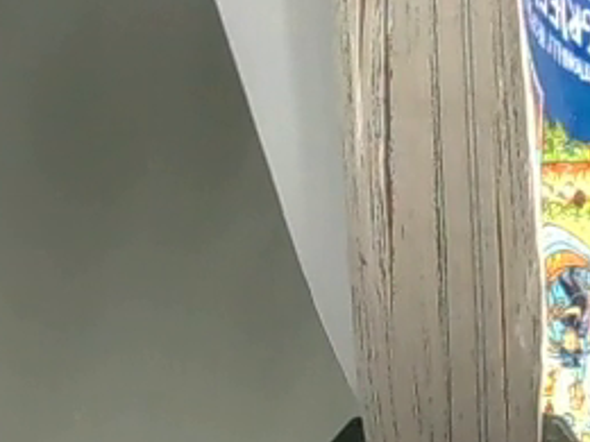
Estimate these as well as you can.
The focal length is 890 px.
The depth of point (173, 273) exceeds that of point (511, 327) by 26.8 centimeters.
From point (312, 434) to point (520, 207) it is 34.6 centimeters.
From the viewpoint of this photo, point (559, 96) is 17.9 centimeters away.
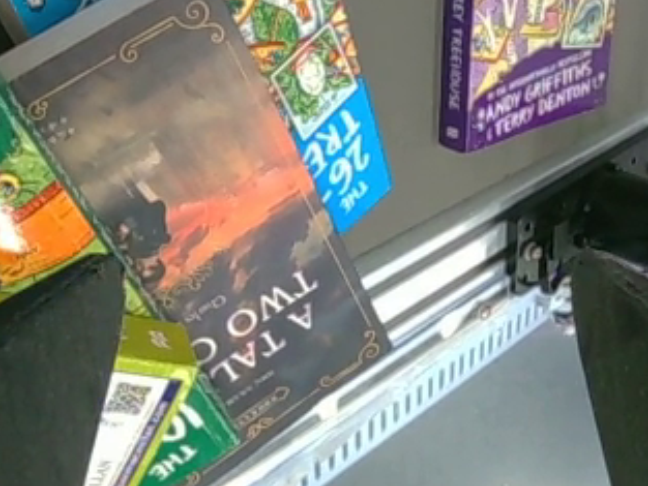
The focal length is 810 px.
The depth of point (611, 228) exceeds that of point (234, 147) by 27.1 centimeters.
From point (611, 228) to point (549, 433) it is 22.8 centimeters.
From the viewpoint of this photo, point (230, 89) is 27.3 centimeters away.
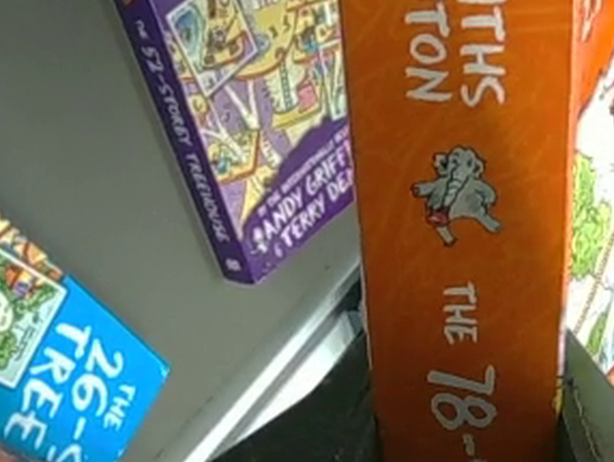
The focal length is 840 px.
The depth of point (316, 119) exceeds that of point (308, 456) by 33.7 centimeters.
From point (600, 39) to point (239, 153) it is 26.5 centimeters.
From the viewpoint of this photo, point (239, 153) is 38.8 centimeters away.
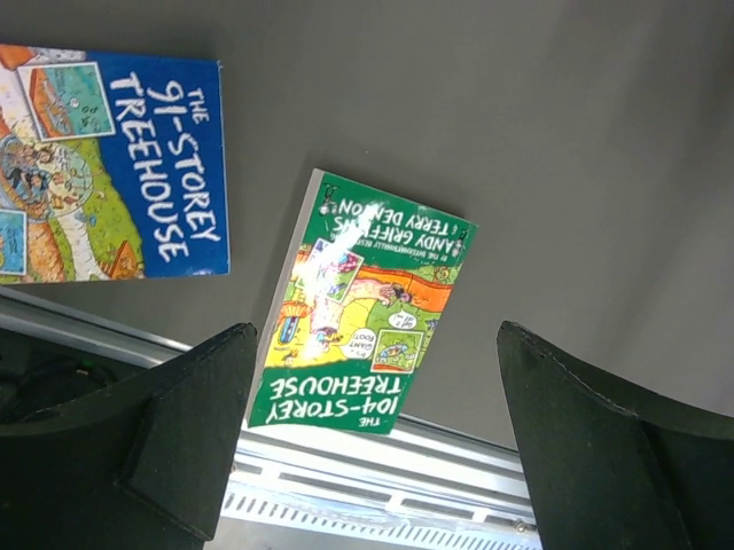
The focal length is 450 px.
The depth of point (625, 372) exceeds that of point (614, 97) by 11.9 centimeters.
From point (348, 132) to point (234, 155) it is 8.0 centimeters.
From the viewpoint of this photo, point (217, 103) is 26.7 centimeters away.
